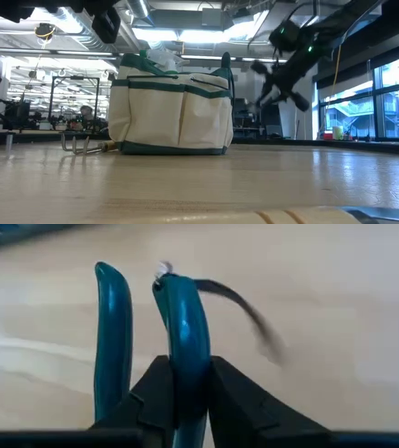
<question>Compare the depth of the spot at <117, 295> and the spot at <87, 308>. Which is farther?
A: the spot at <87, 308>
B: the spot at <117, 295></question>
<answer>A</answer>
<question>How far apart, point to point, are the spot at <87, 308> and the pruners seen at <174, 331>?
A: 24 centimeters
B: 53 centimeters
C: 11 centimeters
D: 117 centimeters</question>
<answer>A</answer>
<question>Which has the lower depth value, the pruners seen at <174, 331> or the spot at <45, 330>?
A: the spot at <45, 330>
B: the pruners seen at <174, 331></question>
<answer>B</answer>
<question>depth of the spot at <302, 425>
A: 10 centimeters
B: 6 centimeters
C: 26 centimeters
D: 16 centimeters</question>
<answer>B</answer>
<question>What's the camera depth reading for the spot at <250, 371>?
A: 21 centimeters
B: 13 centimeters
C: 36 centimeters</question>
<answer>A</answer>
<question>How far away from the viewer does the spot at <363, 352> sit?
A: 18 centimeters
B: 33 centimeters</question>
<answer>A</answer>
